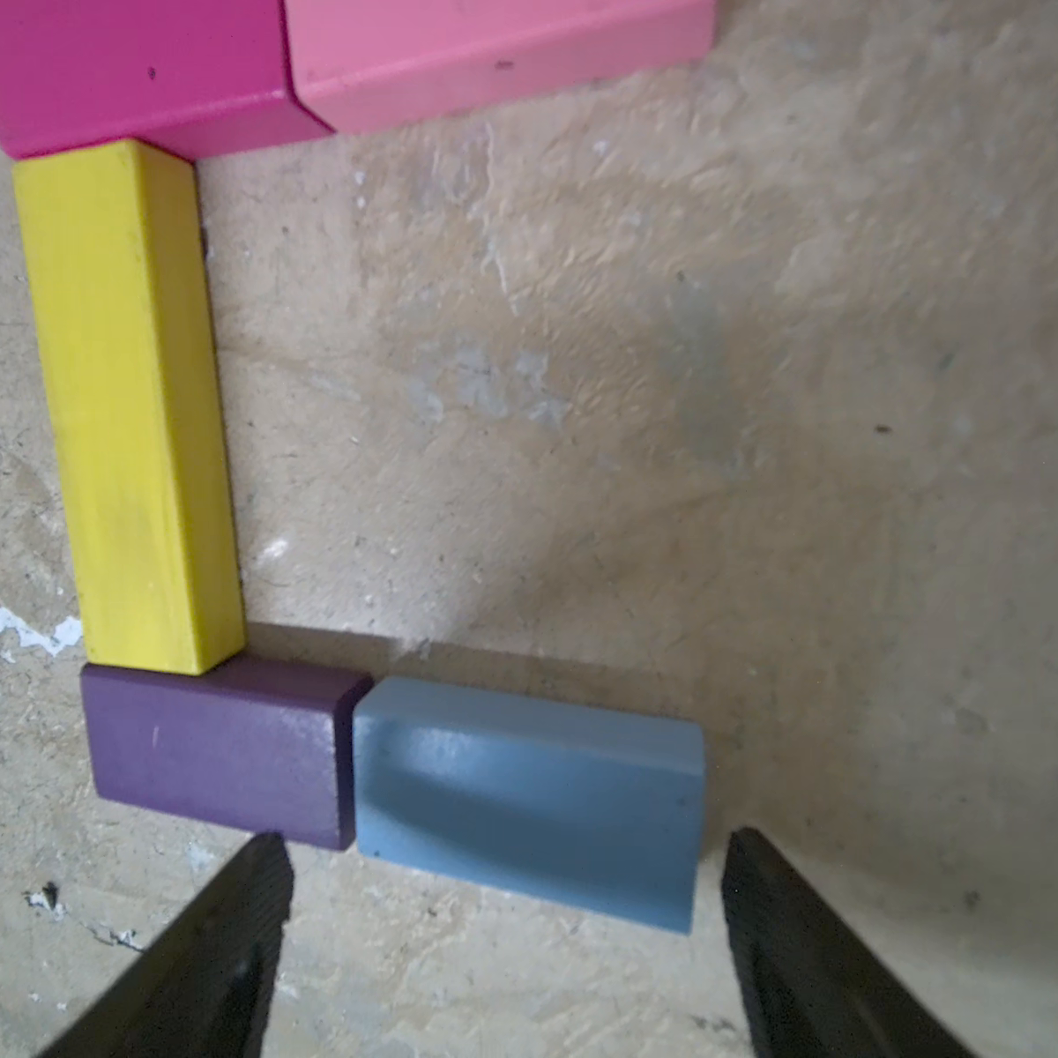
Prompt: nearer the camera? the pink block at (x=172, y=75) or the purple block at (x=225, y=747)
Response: The pink block

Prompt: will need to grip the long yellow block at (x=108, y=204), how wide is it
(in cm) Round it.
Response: About 3 cm

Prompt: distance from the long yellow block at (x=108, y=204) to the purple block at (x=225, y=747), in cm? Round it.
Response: About 9 cm

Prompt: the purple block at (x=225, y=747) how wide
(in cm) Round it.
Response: About 3 cm

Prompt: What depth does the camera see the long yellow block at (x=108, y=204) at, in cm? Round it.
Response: About 10 cm

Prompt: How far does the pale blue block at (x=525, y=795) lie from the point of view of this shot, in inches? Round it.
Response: About 4 in

